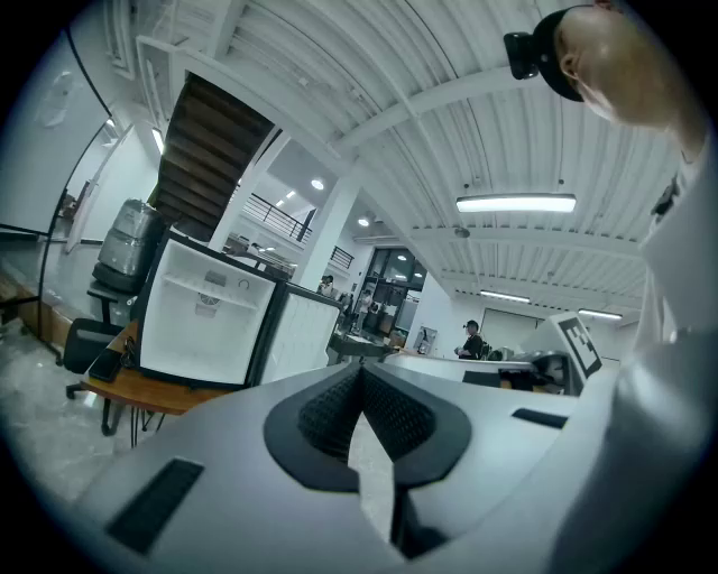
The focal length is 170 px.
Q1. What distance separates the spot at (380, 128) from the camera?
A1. approximately 114.6 centimeters

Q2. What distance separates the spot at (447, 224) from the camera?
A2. approximately 235.7 centimeters

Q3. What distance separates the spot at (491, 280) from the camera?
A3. approximately 324.1 centimeters

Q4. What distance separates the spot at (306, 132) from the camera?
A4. approximately 129.5 centimeters

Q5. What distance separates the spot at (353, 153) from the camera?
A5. approximately 169.5 centimeters

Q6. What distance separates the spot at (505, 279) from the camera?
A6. approximately 303.2 centimeters

